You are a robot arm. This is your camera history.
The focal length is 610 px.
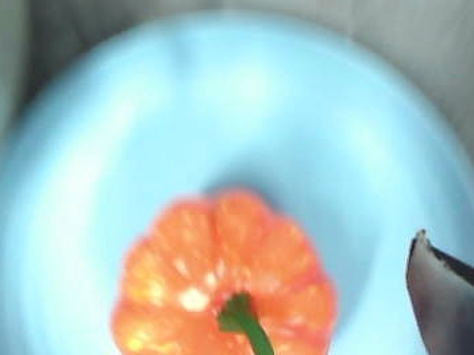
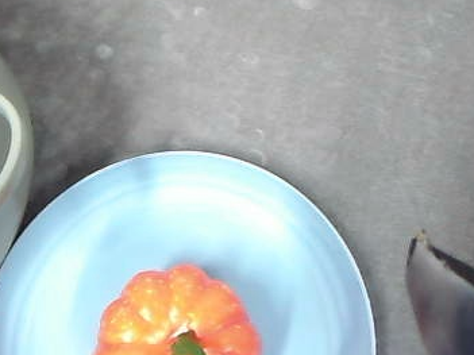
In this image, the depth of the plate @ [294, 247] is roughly 35 centimetres.
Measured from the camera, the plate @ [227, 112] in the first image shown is 26 centimetres away.
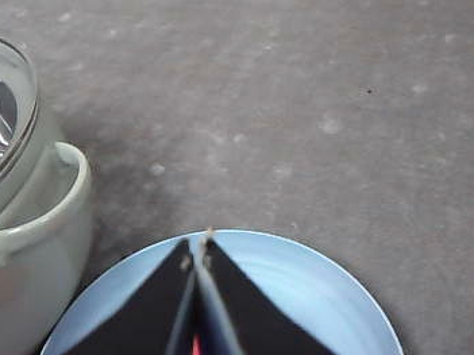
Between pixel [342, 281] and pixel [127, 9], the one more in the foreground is pixel [342, 281].
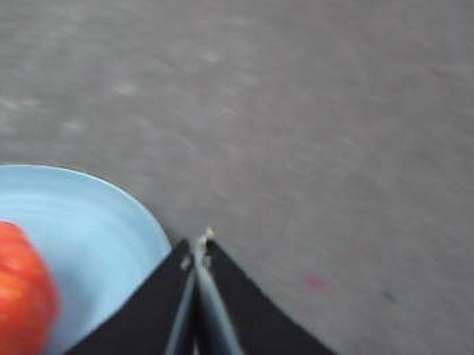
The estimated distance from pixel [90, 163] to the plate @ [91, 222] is 7 centimetres.
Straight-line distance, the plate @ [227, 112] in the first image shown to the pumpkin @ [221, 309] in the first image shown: 10 centimetres.
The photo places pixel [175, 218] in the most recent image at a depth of 37 centimetres.
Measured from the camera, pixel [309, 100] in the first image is 26 centimetres away.
